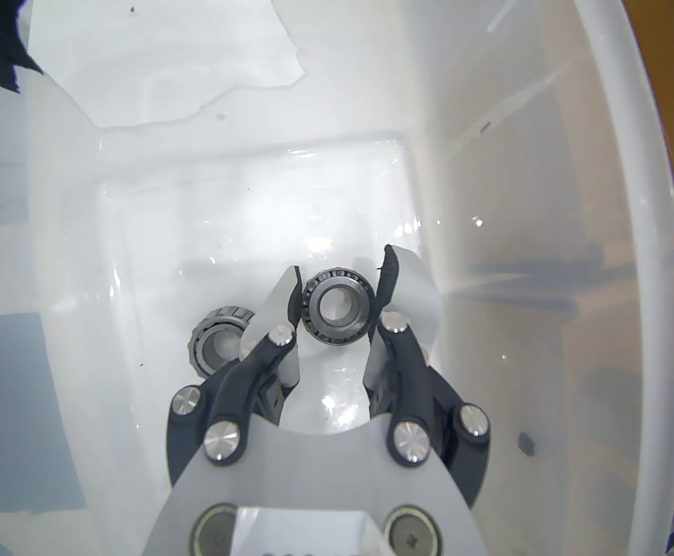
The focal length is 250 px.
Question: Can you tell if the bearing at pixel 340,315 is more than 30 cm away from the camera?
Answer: no

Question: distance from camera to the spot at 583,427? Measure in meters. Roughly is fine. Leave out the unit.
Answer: 0.07

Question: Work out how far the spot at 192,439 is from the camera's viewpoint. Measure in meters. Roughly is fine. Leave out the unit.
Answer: 0.06

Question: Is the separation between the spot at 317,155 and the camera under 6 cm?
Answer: no

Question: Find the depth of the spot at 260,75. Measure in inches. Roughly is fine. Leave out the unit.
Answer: 5

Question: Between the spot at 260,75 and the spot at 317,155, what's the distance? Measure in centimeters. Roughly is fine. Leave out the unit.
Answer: 5

